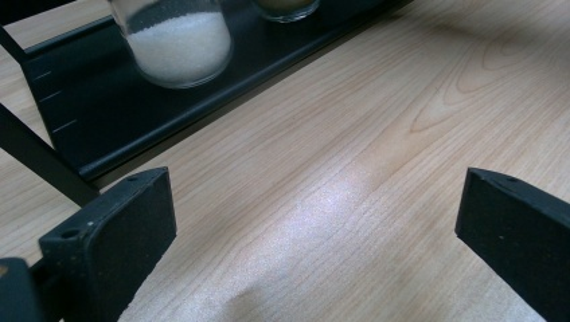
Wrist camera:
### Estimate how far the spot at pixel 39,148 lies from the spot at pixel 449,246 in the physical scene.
17.2 cm

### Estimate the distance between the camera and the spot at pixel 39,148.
12.1 cm

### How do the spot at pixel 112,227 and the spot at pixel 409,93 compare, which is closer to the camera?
the spot at pixel 112,227

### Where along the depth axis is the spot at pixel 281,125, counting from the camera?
17.2 cm

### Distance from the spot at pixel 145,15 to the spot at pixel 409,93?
15.6 cm

